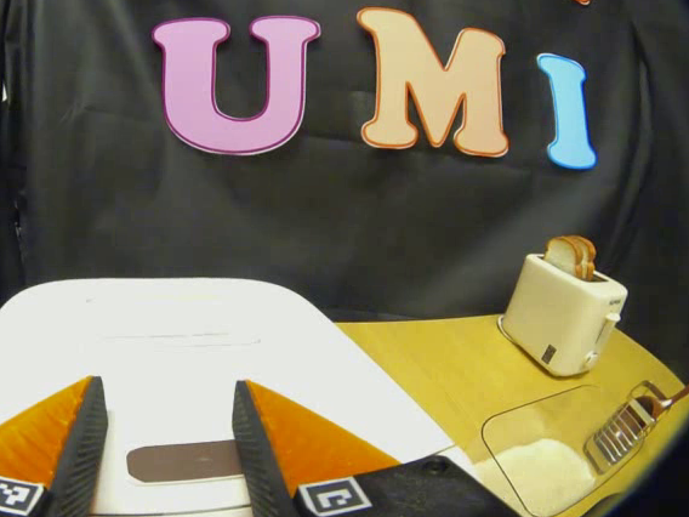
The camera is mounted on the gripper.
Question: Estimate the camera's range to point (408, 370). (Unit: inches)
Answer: 21.2 inches

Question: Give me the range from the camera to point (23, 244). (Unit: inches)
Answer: 19.8 inches

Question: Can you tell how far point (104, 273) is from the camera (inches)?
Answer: 23.0 inches

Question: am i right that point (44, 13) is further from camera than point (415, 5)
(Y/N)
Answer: N

